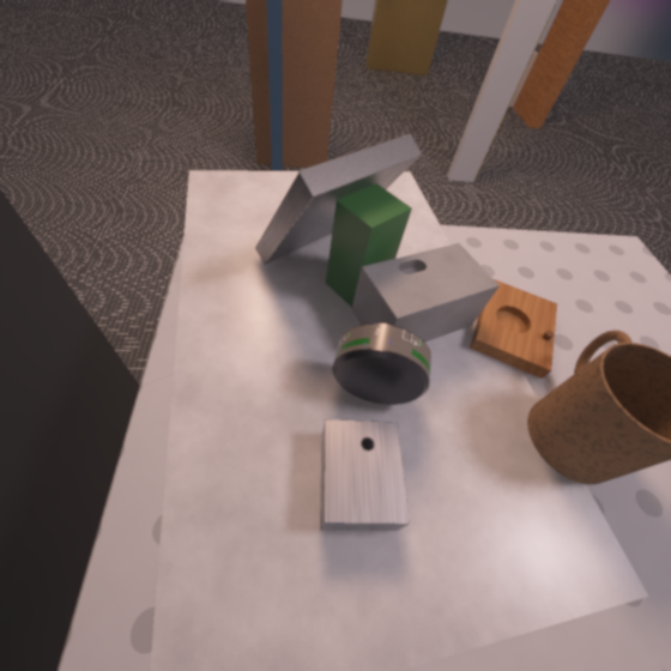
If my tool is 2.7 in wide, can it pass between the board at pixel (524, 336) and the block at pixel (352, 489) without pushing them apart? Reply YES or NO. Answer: YES
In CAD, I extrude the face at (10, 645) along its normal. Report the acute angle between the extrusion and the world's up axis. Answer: 90°
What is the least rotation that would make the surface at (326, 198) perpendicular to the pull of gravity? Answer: 60°
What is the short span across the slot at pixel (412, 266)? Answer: 0.7 in
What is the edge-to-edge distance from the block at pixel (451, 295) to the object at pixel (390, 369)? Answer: 0.8 in
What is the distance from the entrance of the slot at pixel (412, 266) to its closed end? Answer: 0.4 in
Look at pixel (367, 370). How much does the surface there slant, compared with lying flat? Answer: 90°
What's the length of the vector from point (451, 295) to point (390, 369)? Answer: 4.4 in
